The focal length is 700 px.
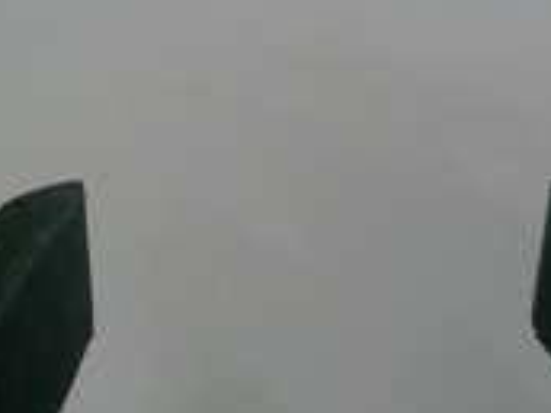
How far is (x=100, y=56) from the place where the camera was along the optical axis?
0.247 m

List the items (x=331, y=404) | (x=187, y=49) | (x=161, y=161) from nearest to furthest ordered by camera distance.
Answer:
(x=331, y=404) < (x=161, y=161) < (x=187, y=49)

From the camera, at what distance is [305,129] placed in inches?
8.92

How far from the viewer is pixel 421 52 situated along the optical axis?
242 millimetres

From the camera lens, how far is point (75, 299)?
9.0cm

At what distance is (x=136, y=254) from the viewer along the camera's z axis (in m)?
0.205

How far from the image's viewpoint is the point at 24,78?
244 millimetres

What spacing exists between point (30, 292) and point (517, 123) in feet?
0.610

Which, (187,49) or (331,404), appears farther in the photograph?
(187,49)

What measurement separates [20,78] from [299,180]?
10.8 cm

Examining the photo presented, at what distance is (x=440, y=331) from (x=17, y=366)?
140 mm

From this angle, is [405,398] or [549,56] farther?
[549,56]

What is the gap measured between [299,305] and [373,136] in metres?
0.063

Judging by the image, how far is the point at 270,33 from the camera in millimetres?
250

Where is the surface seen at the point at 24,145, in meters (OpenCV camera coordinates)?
(-0.084, -0.020, 0.228)

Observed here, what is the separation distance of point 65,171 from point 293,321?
8.9 cm

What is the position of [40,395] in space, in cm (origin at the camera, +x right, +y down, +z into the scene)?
(-2.7, 2.1, 7.7)

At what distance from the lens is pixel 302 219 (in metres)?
0.210

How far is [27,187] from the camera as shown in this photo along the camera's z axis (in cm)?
21.9

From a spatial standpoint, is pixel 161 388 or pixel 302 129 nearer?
pixel 161 388

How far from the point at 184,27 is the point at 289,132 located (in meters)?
0.062

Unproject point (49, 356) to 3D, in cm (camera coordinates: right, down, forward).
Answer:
(-2.6, 1.8, 8.0)

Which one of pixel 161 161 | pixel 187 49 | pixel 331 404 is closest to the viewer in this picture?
pixel 331 404
